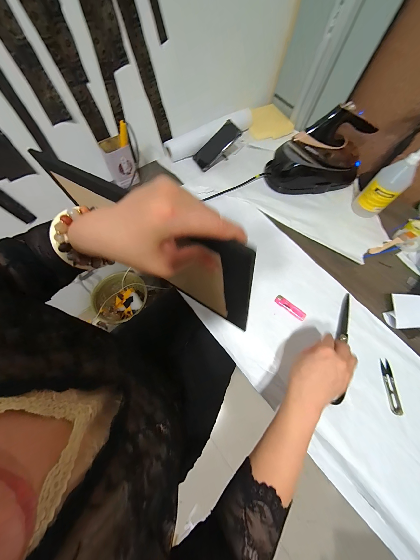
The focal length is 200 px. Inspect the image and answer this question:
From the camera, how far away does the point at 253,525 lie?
0.249 metres

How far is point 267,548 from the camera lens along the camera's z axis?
245mm

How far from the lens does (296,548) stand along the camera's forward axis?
2.492 feet

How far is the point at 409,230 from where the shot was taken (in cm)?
56.7

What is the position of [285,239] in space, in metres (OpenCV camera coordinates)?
(0.214, -0.114, 0.560)

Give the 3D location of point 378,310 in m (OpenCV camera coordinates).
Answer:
(0.413, 0.075, 0.483)

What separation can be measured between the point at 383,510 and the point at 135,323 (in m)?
0.643

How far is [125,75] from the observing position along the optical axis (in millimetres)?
493

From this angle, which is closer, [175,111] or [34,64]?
[34,64]

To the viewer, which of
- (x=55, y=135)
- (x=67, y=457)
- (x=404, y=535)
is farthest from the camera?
(x=55, y=135)

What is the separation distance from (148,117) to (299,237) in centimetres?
57.9

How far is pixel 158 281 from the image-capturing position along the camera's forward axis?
1040 mm

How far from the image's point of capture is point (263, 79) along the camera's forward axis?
0.791m

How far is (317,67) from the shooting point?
0.618 metres

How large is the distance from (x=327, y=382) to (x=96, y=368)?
13.07 inches

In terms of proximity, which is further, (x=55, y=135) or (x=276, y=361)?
(x=55, y=135)

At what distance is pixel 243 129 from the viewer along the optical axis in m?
0.758

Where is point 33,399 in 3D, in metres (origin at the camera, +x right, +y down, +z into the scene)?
(-0.156, 0.106, 0.175)

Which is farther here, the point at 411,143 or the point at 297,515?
the point at 297,515

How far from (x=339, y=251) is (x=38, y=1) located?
826 millimetres

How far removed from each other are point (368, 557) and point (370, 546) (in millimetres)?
40

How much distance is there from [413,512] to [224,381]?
39.2 cm

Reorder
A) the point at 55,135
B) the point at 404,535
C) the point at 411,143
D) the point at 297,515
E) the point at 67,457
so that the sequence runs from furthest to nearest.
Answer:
1. the point at 297,515
2. the point at 411,143
3. the point at 55,135
4. the point at 404,535
5. the point at 67,457
